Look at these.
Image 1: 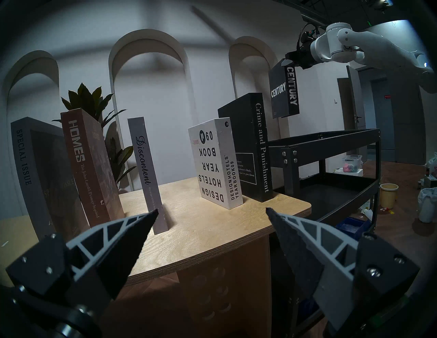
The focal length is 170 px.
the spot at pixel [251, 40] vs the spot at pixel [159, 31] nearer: The spot at pixel [159, 31].
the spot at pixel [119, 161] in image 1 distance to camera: 1.5 m.
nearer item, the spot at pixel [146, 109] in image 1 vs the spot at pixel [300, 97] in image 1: The spot at pixel [146, 109] in image 1.
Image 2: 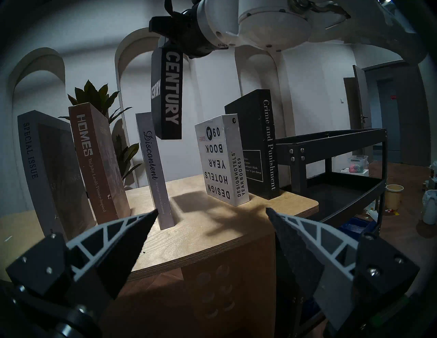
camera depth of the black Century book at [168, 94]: 0.3 m.
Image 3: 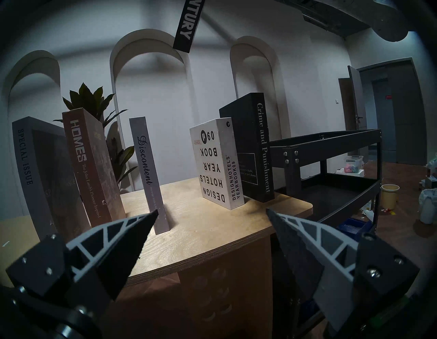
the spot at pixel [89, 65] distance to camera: 1.3 m.
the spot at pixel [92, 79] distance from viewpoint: 1.3 m.
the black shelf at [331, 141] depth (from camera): 0.5 m.
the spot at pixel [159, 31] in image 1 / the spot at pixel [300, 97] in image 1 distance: 2.0 m.
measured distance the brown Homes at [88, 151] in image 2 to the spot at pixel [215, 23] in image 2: 0.3 m.
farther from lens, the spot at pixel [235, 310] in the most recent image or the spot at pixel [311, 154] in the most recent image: The spot at pixel [235, 310] in the most recent image.
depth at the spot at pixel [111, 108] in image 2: 1.4 m.
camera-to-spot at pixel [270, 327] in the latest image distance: 0.5 m.
